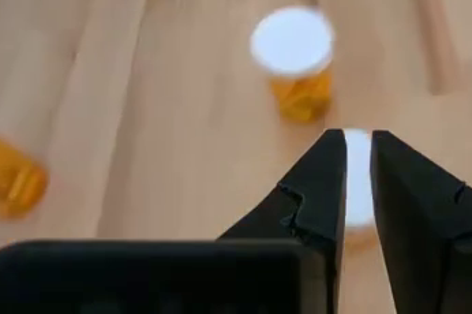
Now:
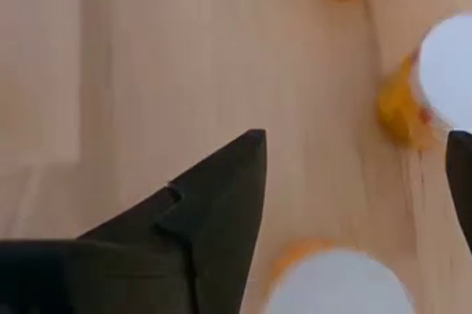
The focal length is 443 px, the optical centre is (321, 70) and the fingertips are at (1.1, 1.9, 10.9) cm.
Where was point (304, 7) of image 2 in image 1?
[274, 130]
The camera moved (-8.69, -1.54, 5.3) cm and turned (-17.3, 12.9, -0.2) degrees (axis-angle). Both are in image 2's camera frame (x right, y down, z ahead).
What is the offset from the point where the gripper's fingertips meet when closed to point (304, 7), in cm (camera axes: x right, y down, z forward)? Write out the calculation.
Match in image 1: (274, 130)
Lens distortion: small
Without the rotation = (274, 130) rotated by (17.3, -12.9, 0.2) degrees = (168, -6)
Disparity in x = 168 − 304 = -136 px
Pixels from centre = 168 − 321 = -153 px
Depth = (focal length × move right − pixels from centre × move ahead) ÷ disparity = (443 × (-8.69) − (-153) × 5.3) ÷ (-136) = (-3849.67 − (-810.9)) ÷ (-136) = -3038.77 ÷ (-136) = 22.3 cm
Right of the camera = (x − centre x) × depth ÷ focal length = (304 − 321) × 22.3 ÷ 443 = -0.9 cm
Down from the camera = (y − centre y) × depth ÷ focal length = (7 − 70) × 22.3 ÷ 443 = -3.2 cm
From the fingertips = (right, down, depth) − fingertips = (-0.9, -3.2, 22.3) − (1.1, 1.9, 10.9) = (-2.0, -5.1, 11.4) cm
If I closed now, would that point be between the fingertips? no
